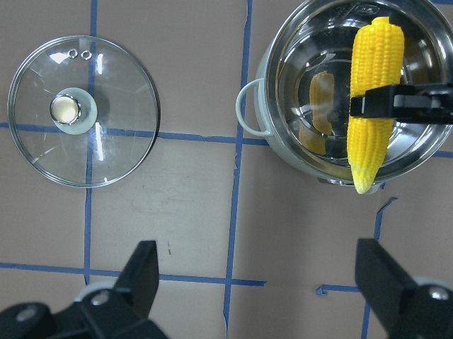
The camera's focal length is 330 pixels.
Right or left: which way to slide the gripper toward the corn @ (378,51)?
right
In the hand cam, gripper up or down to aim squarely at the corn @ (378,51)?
up
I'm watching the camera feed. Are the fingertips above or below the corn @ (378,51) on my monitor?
below
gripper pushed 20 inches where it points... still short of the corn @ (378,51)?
no
